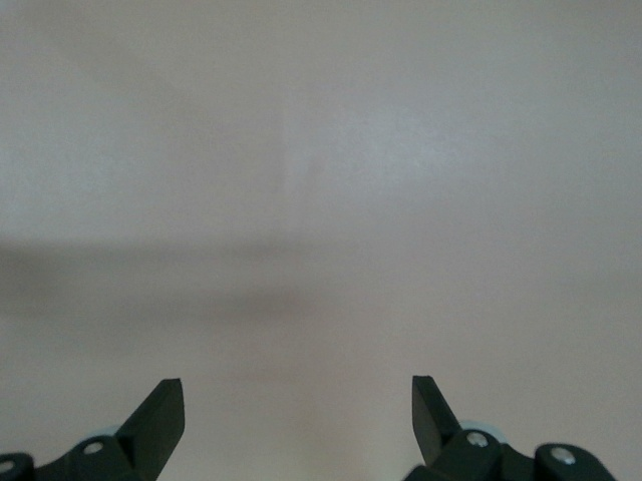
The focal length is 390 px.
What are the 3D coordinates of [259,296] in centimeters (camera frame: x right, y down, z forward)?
(-10.3, 8.7, 62.2)

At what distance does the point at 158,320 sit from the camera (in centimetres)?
63.2

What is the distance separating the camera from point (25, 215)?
613 mm

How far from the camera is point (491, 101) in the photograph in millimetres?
568

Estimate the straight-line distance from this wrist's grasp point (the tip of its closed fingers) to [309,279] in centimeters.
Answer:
45.2

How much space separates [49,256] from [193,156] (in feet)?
0.95

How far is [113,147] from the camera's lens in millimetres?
594

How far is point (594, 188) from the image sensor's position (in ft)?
1.91

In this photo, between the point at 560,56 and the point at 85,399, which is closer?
the point at 560,56

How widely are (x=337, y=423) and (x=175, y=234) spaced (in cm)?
41.0

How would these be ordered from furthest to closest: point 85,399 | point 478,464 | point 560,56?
point 85,399 > point 560,56 > point 478,464

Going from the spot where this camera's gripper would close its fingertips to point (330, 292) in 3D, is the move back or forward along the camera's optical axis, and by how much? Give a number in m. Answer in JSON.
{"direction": "forward", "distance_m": 0.454}

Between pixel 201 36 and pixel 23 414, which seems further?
pixel 23 414

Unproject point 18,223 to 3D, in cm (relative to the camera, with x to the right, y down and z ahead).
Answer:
(-48.8, -2.9, 61.5)

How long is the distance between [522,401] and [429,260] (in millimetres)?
287

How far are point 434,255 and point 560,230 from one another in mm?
195

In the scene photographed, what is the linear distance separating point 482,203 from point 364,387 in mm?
349

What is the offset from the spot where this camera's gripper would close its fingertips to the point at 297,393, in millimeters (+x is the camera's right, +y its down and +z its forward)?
(-33, 192, 481)

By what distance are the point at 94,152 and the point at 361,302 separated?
18.77 inches

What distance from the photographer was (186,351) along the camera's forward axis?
0.64 m

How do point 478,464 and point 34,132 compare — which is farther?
point 34,132

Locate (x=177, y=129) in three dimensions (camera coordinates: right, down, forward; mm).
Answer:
(-223, -171, 588)

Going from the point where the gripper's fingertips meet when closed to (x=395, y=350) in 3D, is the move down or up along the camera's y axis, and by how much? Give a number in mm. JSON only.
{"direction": "down", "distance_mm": 116}

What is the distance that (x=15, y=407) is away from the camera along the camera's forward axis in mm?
663

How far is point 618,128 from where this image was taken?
0.57m

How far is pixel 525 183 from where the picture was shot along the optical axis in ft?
1.92

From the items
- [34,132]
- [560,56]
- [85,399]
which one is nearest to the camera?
[560,56]
